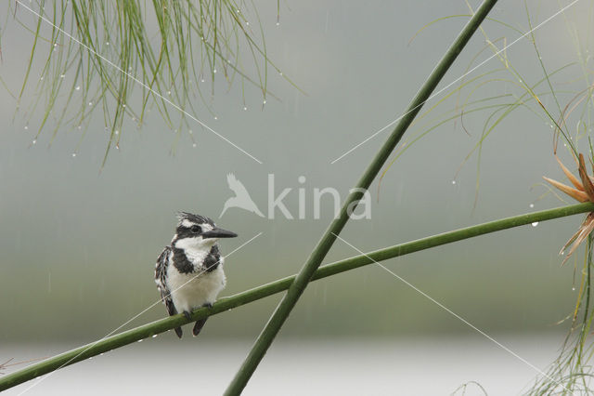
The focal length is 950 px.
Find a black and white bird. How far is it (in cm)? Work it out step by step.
Position in the image: (191, 268)
Opposite edges: (179, 336), (200, 216)
Apparent size = sqrt((200 - 179)**2 + (336 - 216)**2) = 122 px
Actual size ~ 18.0 cm
Distance from the camera = focal length * actual size / apparent size = 950 * 18.0 / 122 = 140.2 cm
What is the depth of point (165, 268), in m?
1.458
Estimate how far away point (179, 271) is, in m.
1.419
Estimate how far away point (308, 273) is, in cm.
91.4
